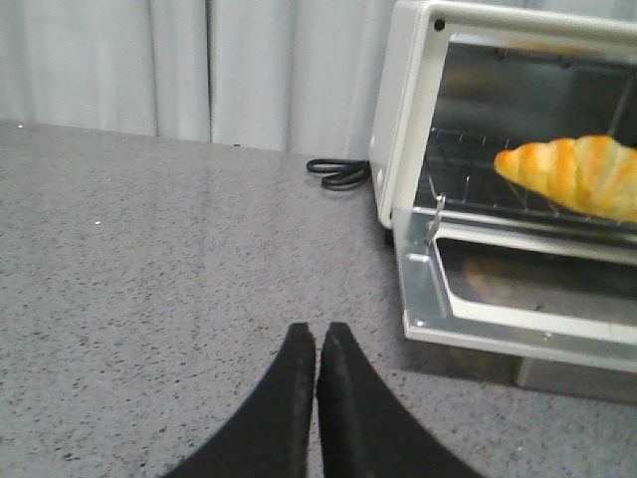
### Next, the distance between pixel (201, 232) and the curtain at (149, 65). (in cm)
31.6

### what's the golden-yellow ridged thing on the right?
It looks like a croissant.

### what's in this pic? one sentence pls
A white toaster oven with its door open and a croissant inside sits on a grey speckled surface, with a coiled black cord beside it and a white curtain behind, and dark gripper fingers at the bottom.

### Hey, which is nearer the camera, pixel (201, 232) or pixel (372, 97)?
pixel (201, 232)

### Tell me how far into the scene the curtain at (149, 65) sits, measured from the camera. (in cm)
63.9

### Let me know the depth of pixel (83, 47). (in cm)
63.0

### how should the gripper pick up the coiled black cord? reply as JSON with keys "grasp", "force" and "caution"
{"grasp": "pinch across the bundled loops from above", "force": "light to moderate", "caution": "it may be attached to the appliance, so don't yank it"}

